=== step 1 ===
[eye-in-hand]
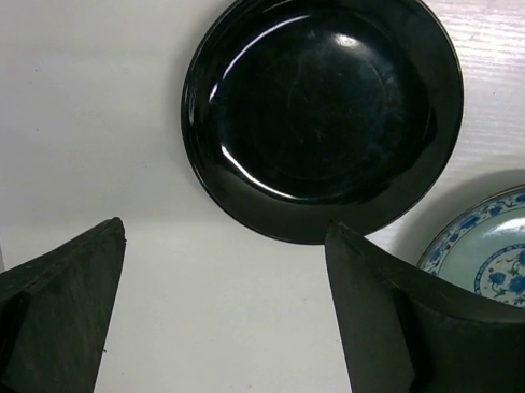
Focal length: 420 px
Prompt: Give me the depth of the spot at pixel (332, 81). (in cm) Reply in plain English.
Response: Around 23.3 centimeters.

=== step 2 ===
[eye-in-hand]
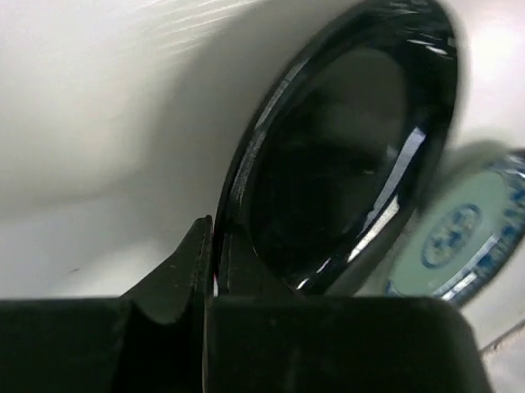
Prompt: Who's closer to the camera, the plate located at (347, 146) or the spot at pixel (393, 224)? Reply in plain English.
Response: The plate located at (347, 146), by the look of it.

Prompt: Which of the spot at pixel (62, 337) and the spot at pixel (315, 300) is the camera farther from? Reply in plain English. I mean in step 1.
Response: That would be the spot at pixel (315, 300).

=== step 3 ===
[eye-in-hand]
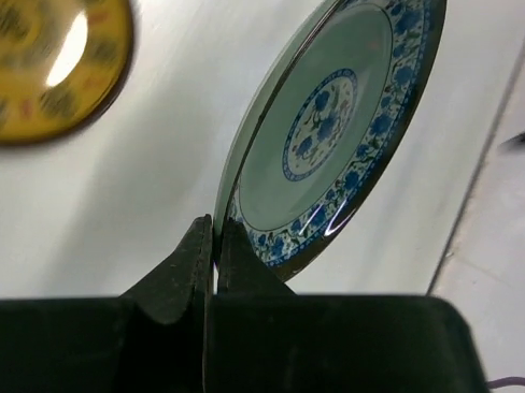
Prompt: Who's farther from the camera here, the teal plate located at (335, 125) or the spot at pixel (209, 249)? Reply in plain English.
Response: The teal plate located at (335, 125), it's more distant.

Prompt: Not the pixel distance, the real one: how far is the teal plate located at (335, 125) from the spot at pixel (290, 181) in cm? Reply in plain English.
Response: Close to 3.4 centimeters.

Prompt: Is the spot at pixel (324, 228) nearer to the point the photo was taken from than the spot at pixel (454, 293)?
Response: yes

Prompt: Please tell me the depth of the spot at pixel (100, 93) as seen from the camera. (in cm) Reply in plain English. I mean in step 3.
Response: Its depth is about 26.0 centimeters.

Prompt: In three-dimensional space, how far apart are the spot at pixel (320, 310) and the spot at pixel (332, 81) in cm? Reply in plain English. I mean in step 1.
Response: Approximately 15.7 centimeters.

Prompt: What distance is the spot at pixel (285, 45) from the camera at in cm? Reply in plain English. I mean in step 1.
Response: Close to 22.4 centimeters.

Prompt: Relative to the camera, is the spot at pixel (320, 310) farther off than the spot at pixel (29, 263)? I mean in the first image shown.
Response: yes

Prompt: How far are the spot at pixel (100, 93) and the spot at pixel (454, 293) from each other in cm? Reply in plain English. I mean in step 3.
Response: Looks like 41.3 centimeters.

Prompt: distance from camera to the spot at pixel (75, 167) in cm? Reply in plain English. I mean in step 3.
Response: The camera is 26.6 centimeters from the spot at pixel (75, 167).

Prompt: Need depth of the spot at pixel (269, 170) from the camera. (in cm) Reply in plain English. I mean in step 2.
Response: Close to 17.1 centimeters.

